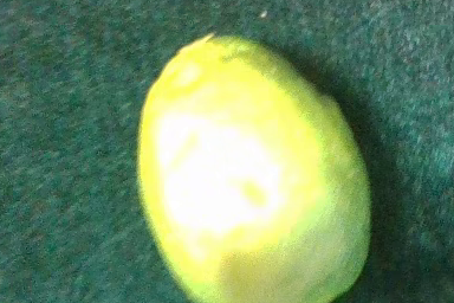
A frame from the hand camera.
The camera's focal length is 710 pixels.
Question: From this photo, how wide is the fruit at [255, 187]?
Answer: Approx. 3.1 in.

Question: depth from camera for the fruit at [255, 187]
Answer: Approx. 7.2 in.

